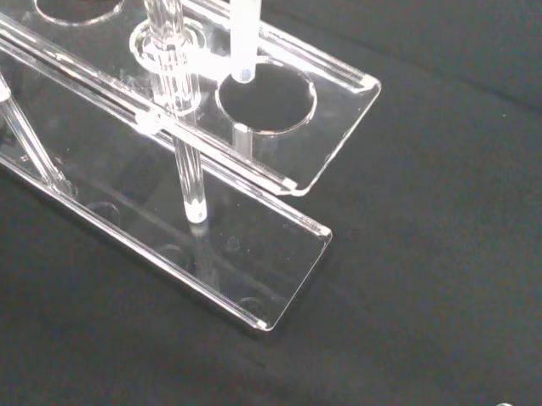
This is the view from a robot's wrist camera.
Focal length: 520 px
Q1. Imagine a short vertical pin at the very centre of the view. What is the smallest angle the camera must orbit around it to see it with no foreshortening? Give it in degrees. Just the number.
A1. 61

